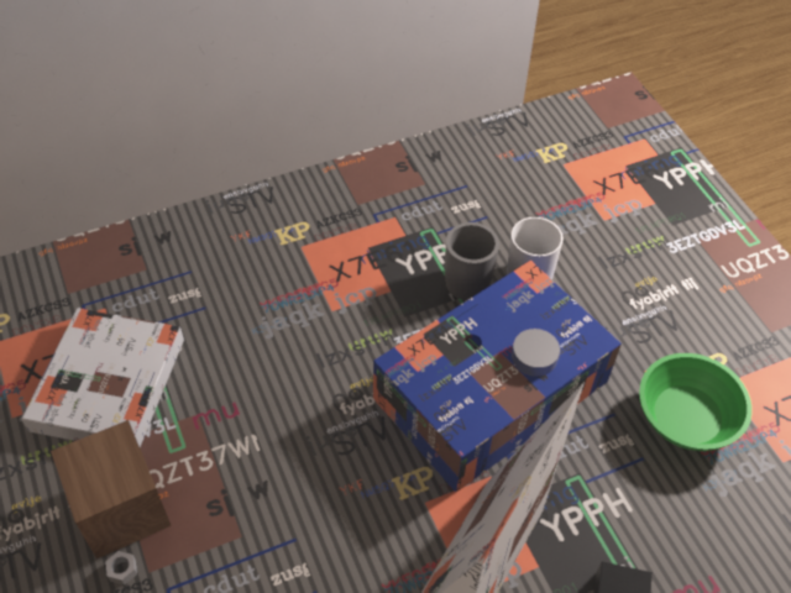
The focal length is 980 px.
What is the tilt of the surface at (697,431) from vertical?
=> 90°.
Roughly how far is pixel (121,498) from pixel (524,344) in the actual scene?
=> 0.31 metres.
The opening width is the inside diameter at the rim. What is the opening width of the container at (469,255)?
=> 0.04 metres.
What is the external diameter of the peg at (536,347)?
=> 0.04 metres.
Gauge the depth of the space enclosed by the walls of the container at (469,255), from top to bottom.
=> 0.05 metres.
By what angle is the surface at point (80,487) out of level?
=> 0°.
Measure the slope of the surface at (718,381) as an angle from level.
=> 61°.
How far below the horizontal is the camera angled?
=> 53°.
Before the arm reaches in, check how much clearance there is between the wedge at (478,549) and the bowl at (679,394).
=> 0.10 metres.
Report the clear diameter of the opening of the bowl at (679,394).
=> 0.08 metres.
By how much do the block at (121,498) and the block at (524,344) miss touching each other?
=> 0.18 metres.
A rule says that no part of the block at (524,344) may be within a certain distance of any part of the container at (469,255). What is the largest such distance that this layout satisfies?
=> 0.02 metres.
